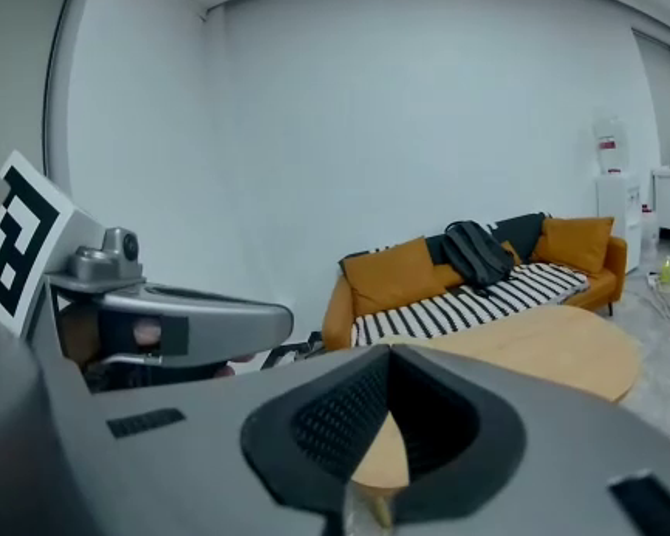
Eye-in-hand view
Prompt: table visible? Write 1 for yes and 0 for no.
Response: 1

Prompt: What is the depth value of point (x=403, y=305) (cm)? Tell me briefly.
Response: In camera coordinates, point (x=403, y=305) has a depth of 123.1 centimeters.

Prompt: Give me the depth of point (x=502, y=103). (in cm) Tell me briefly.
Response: From where the picture was taken, point (x=502, y=103) is about 105.5 centimeters away.

